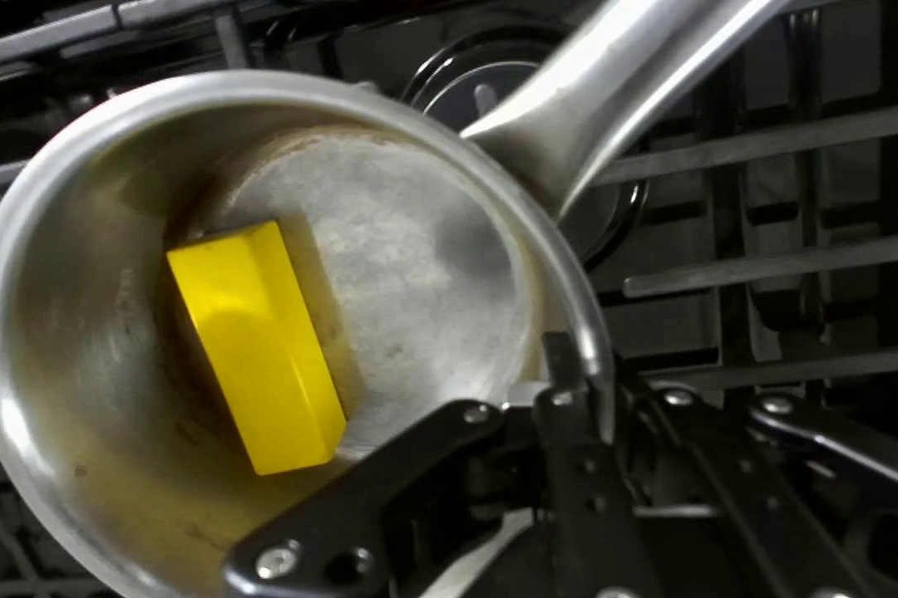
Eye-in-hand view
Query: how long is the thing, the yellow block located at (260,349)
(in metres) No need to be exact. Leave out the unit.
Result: 0.08
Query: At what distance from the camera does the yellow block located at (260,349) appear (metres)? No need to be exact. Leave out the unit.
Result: 0.20
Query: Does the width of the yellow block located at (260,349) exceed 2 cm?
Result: yes
